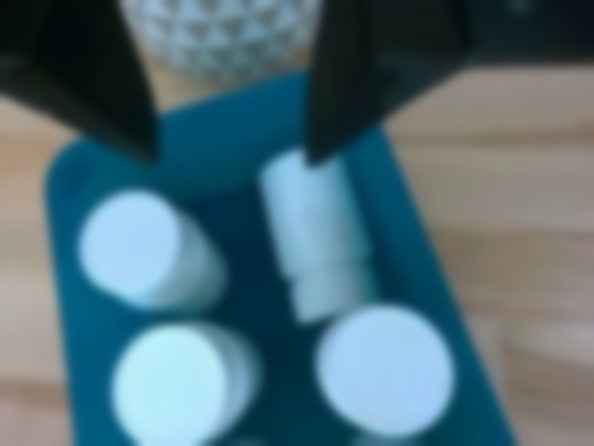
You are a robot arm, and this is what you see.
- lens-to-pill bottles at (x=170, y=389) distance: 11.4 centimeters
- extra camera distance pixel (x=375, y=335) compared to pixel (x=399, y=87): 5.5 centimeters
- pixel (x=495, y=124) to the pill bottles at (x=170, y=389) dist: 20.4 centimeters
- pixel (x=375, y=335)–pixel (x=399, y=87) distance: 7.8 centimeters
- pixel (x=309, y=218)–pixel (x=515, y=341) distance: 11.1 centimeters
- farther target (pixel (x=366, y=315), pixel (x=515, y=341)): pixel (x=515, y=341)
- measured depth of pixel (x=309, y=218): 16.4 centimeters
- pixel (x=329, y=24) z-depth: 7.8 centimeters
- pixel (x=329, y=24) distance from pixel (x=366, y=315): 8.0 centimeters
